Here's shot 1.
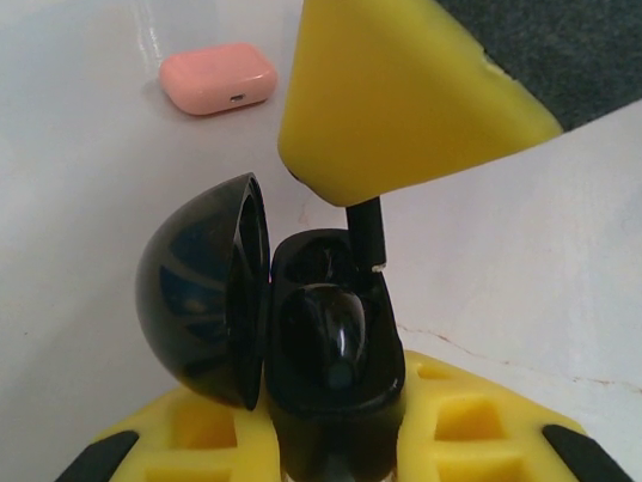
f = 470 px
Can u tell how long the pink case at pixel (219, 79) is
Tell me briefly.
Maybe 60 mm.
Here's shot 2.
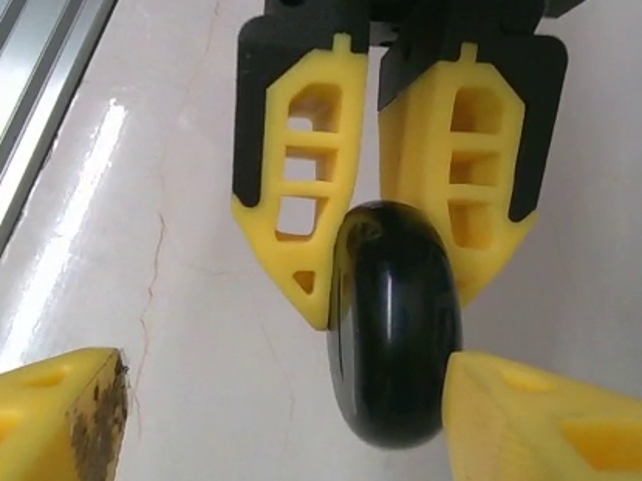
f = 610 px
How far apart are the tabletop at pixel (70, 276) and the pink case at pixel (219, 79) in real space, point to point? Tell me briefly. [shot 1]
Looks like 123 mm.
